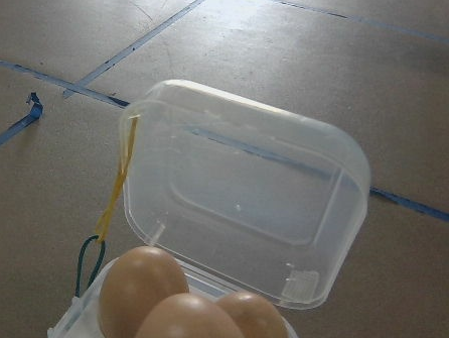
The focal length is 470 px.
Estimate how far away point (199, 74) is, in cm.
50.8
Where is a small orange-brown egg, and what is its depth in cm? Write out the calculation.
Pixel: (185, 329)
Edge pixels: (140, 327), (238, 327)
Size in pixels = 238 - 140 = 98 px
Actual size ~ 3.3 cm
Distance from the camera = focal length * actual size / size in pixels = 470 * 3.3 / 98 = 15.8 cm
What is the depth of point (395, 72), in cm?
55.6
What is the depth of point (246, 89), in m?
0.49
